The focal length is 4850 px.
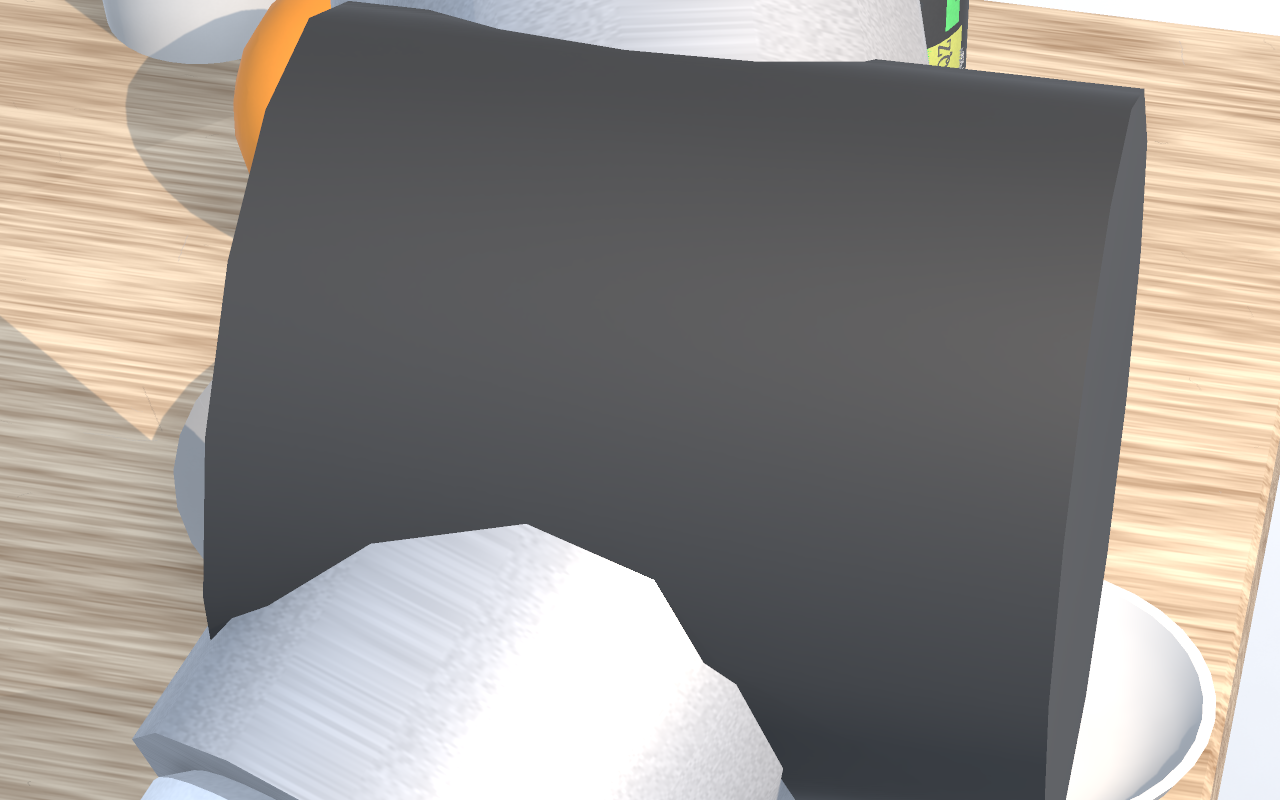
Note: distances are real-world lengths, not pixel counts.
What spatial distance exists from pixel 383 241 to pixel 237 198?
0.760 m

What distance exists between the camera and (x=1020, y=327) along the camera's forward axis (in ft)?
1.771

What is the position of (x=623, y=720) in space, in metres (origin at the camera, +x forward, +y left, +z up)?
(0.546, 0.002, -0.036)

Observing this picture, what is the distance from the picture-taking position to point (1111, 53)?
4.475ft

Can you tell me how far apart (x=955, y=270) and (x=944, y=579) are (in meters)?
0.035

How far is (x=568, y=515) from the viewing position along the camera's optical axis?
0.547 meters

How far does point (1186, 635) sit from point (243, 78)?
0.977 ft

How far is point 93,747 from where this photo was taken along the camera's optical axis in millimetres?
1129

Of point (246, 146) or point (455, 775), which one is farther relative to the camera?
point (246, 146)

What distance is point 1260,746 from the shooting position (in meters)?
1.828

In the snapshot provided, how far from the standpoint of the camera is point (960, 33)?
1.199m

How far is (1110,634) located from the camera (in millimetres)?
1140

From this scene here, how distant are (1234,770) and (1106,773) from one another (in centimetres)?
73.3

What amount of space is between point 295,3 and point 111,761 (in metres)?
0.229

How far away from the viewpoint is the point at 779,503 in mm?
541

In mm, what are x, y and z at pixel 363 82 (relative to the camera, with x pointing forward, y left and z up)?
(566, 32, 37)

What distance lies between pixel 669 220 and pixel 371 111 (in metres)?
0.038

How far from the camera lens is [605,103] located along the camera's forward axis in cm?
56.3

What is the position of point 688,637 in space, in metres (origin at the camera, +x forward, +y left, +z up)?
(0.550, -0.005, -0.027)

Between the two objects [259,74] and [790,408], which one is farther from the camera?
[259,74]

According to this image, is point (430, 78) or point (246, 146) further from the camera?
point (246, 146)
